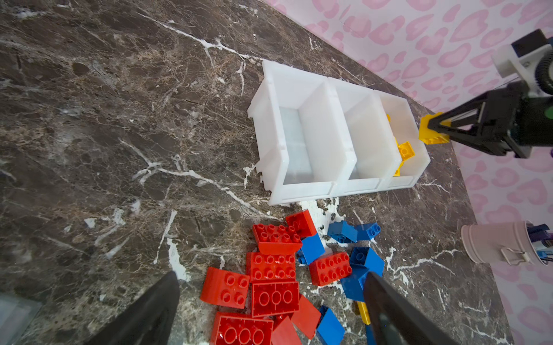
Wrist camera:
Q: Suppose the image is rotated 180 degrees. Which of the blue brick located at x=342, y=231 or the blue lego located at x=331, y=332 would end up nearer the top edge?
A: the blue lego
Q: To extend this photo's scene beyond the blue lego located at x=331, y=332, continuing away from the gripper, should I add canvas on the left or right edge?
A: right
